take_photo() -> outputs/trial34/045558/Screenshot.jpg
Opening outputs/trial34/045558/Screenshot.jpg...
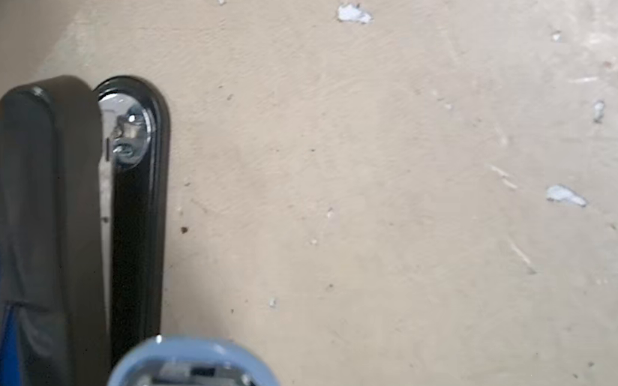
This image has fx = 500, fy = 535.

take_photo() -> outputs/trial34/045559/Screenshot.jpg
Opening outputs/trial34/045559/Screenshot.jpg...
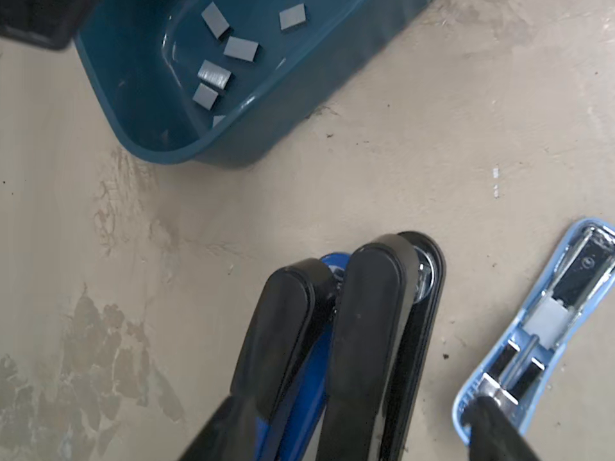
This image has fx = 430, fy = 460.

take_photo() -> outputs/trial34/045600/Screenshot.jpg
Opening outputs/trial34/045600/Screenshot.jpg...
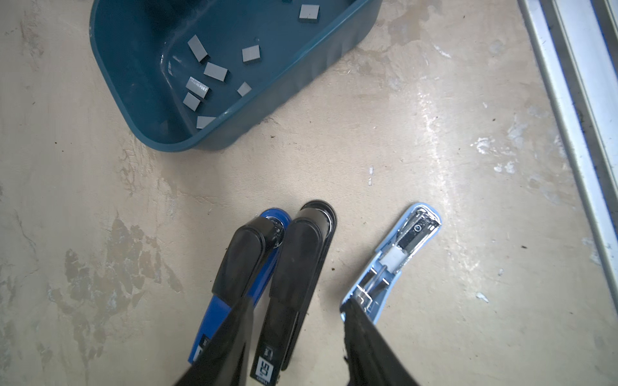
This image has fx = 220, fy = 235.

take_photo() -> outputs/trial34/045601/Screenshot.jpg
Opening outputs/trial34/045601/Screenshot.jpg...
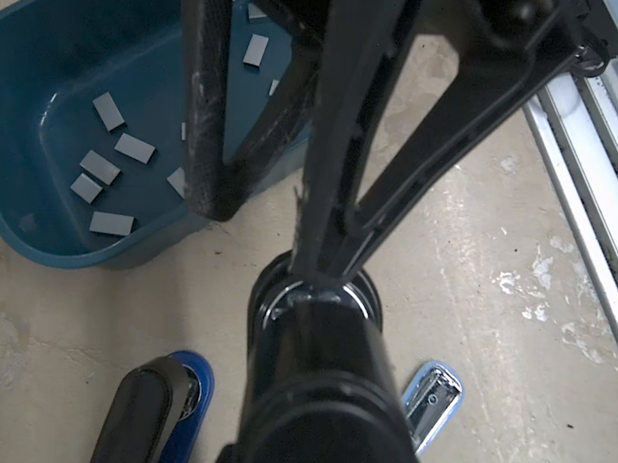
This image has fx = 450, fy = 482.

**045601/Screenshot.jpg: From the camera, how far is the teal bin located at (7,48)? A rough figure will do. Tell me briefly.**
28cm from the camera.

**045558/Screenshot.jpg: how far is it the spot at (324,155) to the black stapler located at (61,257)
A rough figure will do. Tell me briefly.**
Just about 9cm.

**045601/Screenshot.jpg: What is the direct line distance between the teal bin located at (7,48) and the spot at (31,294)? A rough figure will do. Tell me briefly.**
It comes to 14cm.

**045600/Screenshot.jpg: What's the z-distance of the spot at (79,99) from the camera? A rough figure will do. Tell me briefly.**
The spot at (79,99) sits about 28cm away.

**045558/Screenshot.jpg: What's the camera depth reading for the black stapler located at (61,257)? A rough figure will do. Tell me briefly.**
The black stapler located at (61,257) sits about 14cm away.

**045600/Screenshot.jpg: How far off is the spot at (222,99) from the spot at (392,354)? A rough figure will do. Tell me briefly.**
That's roughly 24cm.

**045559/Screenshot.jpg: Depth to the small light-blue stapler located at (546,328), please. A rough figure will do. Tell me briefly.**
19cm from the camera.

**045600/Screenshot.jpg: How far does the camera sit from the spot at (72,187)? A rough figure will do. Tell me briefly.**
28cm.

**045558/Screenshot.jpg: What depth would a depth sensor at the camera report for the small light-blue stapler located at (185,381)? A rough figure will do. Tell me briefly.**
Close to 8cm.

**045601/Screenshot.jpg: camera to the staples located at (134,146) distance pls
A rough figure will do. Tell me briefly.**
Roughly 31cm.

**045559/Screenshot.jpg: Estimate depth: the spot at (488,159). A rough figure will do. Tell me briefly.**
That's 22cm.

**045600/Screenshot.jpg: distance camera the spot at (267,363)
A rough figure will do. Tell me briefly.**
Around 17cm.

